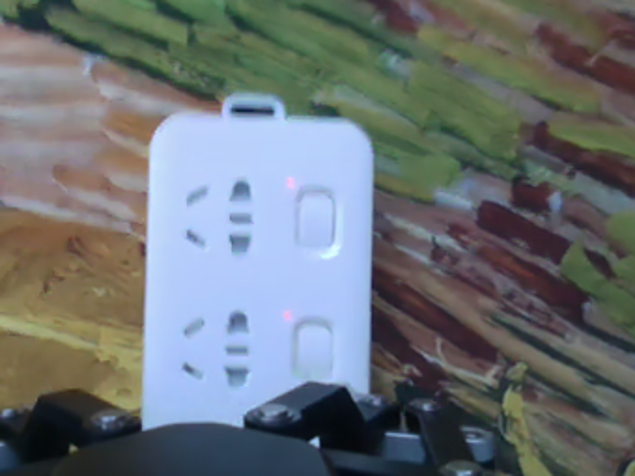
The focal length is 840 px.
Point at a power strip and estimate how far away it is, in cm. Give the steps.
Pixel: (258, 303)
Opposite edges: (148, 259), (370, 264)
Size in the image = √((370 − 148)² + (264 − 259)²) = 222 px
Physical size ≈ 7.2 cm
Depth = focal length × physical size ÷ size in the image = 840 × 7.2 ÷ 222 = 27.2 cm
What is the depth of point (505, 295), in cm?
30.4
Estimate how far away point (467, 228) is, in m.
0.304
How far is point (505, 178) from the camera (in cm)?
30.5
